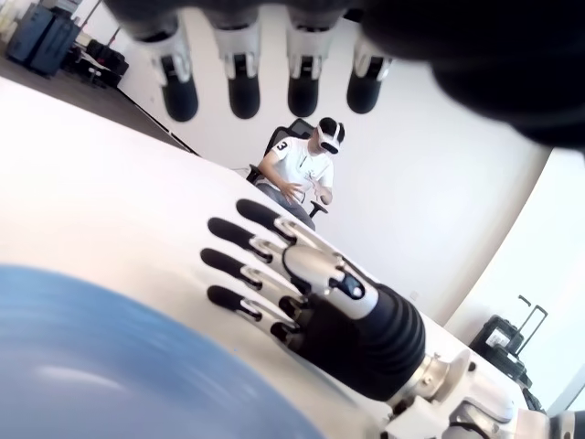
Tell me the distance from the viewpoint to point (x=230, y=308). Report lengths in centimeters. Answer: 26 centimeters.
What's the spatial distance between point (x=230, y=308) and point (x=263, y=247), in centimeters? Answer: 5 centimeters.
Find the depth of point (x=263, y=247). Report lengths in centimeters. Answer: 24 centimeters.
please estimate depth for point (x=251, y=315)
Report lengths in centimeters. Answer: 26 centimeters.
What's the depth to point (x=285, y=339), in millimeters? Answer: 251 millimeters.
